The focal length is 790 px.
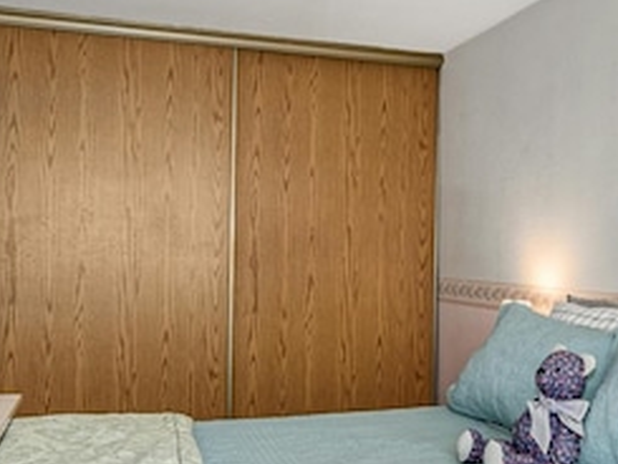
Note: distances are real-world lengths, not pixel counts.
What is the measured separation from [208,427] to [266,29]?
7.39 feet

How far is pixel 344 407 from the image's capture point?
14.1 feet

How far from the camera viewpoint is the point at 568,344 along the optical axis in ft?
7.27

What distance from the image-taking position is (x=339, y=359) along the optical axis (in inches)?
170

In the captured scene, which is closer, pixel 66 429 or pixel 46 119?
pixel 66 429

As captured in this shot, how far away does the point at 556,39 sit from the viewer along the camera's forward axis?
322 centimetres

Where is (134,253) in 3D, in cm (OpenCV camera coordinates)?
(-86, 11, 405)

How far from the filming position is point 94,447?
2097 millimetres

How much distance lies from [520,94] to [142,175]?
1.90 m

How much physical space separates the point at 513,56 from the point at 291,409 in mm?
2161

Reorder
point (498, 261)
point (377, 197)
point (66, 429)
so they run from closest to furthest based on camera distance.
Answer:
point (66, 429) → point (498, 261) → point (377, 197)

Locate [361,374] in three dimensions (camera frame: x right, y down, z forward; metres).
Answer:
(0.30, 0.79, 4.33)

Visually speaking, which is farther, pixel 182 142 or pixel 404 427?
pixel 182 142

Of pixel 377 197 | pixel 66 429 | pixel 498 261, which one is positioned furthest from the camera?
pixel 377 197

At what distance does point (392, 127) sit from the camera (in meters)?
4.40

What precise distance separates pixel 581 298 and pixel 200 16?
2.22m

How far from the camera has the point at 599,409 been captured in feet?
6.14

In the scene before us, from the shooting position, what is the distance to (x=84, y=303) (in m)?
3.98

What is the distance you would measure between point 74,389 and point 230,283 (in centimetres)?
92

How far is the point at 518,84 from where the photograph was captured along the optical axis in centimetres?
353

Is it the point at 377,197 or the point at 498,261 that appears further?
the point at 377,197

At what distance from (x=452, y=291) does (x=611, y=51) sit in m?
1.71

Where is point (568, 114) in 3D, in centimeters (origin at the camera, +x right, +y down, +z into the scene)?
(105, -47, 310)
